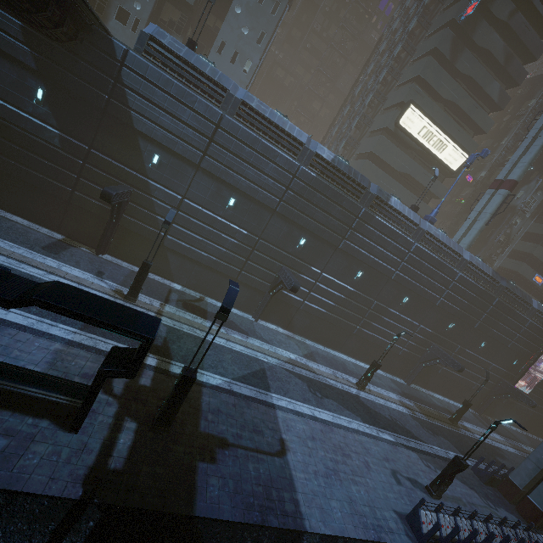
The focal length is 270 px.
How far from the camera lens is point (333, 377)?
2011cm

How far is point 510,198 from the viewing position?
38375 millimetres

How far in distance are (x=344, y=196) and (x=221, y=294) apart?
12.2 m

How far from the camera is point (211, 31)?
101ft

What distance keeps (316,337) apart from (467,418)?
1878 cm

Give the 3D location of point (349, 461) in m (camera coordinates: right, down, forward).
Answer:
(3.73, 9.05, 12.90)

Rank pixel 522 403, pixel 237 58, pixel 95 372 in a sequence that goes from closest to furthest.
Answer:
pixel 95 372 → pixel 237 58 → pixel 522 403

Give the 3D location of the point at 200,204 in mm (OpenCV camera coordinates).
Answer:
(-4995, -4695, 19141)

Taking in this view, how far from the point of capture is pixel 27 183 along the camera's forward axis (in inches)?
655

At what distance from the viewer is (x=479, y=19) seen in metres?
29.0

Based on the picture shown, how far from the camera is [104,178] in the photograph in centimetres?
1714

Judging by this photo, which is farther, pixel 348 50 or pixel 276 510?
pixel 348 50

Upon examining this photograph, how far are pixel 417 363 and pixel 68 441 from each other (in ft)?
94.7

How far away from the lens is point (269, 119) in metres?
18.3

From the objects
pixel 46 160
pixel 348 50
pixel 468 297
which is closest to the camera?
pixel 46 160

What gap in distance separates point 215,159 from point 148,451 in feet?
53.1

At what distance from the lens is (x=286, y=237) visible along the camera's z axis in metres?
20.9

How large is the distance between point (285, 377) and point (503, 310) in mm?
25331

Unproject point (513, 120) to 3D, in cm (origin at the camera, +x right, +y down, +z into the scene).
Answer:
(3878, -2425, 4347)

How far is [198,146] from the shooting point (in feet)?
57.6

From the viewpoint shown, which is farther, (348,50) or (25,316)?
(348,50)

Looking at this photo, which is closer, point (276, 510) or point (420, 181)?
point (276, 510)

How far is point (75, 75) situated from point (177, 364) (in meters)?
17.0
